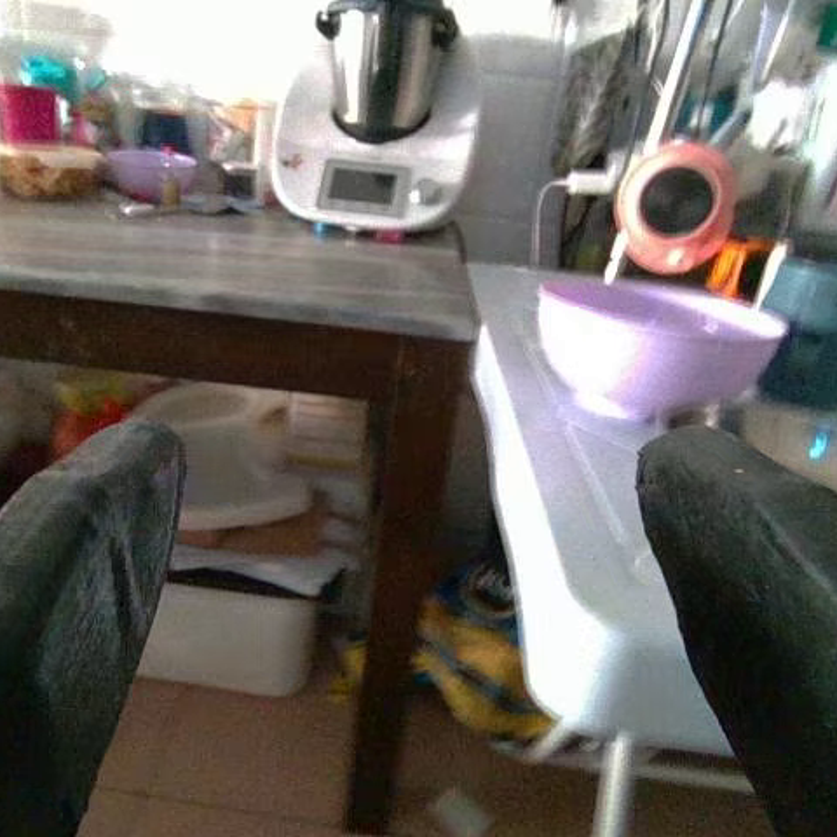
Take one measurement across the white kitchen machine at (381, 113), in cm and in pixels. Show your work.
Real size: about 28.3 cm
Endpoints: (280, 108), (478, 119)
Size in the image = sqrt((478 - 280)^2 + (119 - 108)^2) = 198 px
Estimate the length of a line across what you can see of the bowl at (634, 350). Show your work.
Real size: about 12.4 cm
Endpoints: (543, 347), (773, 355)
Size in the image = sqrt((773 - 543)^2 + (355 - 347)^2) = 230 px
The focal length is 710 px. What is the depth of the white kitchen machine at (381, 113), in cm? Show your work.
Depth = focal length * real size / size in the image = 710 * 28.3 / 198 = 101.5 cm
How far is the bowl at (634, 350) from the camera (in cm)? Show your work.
Depth = focal length * real size / size in the image = 710 * 12.4 / 230 = 38.3 cm
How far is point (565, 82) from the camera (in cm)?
111.7
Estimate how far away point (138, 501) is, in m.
0.081
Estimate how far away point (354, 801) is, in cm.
91.5
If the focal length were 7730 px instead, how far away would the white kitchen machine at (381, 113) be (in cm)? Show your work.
Depth = focal length * real size / size in the image = 7730 * 28.3 / 198 = 1104.8 cm
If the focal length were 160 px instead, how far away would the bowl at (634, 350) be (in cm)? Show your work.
Depth = focal length * real size / size in the image = 160 * 12.4 / 230 = 8.6 cm
